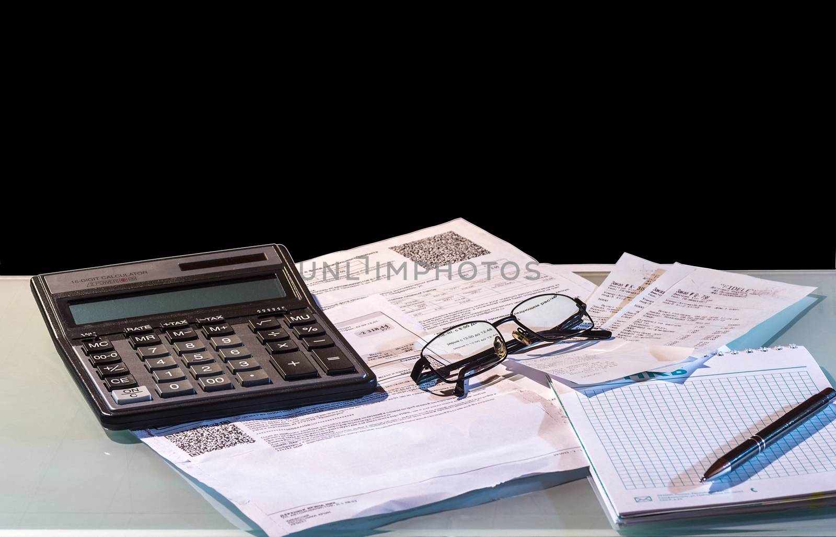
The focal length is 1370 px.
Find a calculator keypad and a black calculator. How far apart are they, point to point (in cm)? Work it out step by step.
Calculator keypad: pixel (212, 356), depth ≈ 77.9 cm
Black calculator: pixel (196, 337), depth ≈ 80.1 cm
Gap in the image plane ≈ 1.6 cm
Depth gap = 80.1 - 77.9 = 2.2 cm
Total distance = sqrt(gap in the image plane^2 + depth gap^2) = sqrt(1.6^2 + 2.2^2) = 2.7 cm
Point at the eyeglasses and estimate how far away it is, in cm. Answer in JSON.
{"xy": [491, 344], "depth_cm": 83.0}
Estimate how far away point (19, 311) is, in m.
0.918
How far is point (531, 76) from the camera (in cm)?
110.7
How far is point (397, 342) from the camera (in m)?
0.849
